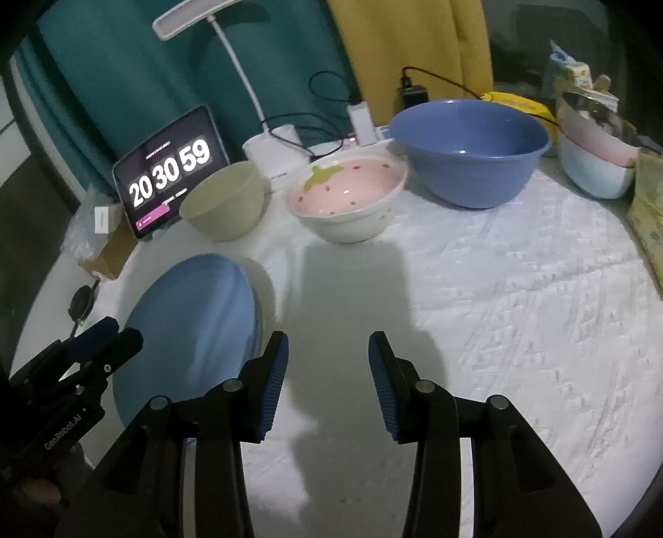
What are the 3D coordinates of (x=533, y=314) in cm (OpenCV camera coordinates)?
(15.3, 3.3, 14.2)

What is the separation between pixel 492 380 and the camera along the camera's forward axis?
0.129 m

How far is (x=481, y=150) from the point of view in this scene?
9.55 inches

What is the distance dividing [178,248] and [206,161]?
0.159m

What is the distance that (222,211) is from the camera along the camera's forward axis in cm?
26.7

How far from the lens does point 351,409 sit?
5.94 inches

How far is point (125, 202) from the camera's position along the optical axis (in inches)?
14.93

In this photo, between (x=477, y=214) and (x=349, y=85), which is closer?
(x=477, y=214)

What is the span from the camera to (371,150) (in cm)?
25.3

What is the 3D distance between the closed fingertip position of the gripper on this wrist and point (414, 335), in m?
0.074

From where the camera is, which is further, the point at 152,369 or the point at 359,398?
the point at 152,369

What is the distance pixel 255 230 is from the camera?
317 millimetres

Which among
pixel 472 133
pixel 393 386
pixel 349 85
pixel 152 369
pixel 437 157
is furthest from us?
pixel 349 85

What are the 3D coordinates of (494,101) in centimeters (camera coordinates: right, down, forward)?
(24.3, -24.6, 25.0)

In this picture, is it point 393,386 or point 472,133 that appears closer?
point 393,386

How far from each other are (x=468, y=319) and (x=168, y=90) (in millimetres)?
591

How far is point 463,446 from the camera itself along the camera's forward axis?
0.111m

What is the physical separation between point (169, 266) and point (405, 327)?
0.338 meters

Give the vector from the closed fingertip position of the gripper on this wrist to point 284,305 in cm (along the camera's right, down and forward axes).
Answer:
(-4.1, -0.5, 9.6)

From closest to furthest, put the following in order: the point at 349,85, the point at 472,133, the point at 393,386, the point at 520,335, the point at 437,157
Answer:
the point at 393,386
the point at 520,335
the point at 437,157
the point at 472,133
the point at 349,85

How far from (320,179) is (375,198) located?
6.4 centimetres

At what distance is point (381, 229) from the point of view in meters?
0.227

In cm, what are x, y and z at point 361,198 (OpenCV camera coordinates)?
(3.7, -8.0, 27.7)

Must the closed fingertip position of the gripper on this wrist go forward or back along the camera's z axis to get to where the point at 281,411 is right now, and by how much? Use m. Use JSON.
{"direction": "forward", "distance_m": 0.034}

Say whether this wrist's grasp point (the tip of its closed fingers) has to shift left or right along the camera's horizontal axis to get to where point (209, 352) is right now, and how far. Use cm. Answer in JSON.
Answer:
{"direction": "left", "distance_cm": 11.0}

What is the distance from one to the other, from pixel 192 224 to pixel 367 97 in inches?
12.44

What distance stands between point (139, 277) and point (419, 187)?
44.7 centimetres
